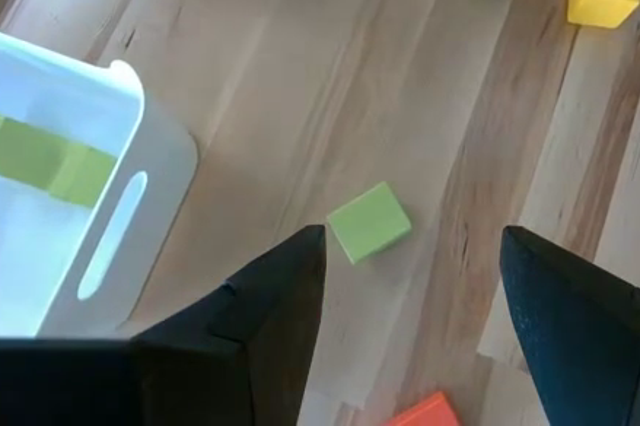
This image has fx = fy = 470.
right or left: where does the small light green cube block at x=369, y=222 have to go to get to the yellow block at x=602, y=0? right
Is advancing the gripper 40cm enough to take its fingertips past the yellow block at x=602, y=0? Answer yes or no. yes
Toward the small light green cube block at x=369, y=222 in the image: is the yellow block at x=602, y=0 moved up or down? down
